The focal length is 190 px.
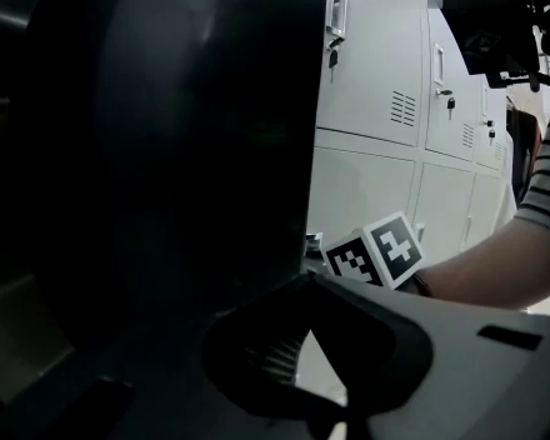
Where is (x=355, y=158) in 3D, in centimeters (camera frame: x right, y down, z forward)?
(13.5, -10.3, 28.5)

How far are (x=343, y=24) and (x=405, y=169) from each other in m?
0.299

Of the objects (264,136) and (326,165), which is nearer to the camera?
(264,136)

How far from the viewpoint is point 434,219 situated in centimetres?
38.1

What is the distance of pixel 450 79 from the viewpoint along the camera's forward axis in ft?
0.835

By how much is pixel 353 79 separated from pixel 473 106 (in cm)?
43.9

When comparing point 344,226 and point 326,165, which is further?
point 344,226

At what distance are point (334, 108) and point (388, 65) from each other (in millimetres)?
153

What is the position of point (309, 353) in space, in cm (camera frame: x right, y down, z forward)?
(7.1, 32.4, 41.4)

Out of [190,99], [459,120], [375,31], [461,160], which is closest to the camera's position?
[190,99]

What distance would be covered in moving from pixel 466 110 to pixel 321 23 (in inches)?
21.91

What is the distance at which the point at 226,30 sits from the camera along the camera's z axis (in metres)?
0.071

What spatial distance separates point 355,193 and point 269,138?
0.846 feet

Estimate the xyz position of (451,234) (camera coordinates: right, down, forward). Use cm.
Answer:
(52.1, 6.4, 42.3)

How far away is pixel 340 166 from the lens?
0.940ft

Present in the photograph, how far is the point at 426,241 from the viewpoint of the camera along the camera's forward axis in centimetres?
40.1

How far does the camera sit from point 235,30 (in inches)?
2.81

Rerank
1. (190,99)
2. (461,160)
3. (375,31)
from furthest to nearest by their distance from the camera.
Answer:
1. (461,160)
2. (375,31)
3. (190,99)

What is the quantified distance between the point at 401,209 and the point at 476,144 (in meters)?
0.375

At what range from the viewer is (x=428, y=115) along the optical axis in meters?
0.280

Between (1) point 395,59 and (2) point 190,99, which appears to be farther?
(1) point 395,59

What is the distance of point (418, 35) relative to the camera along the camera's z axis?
0.687ft

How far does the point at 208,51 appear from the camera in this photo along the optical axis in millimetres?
74
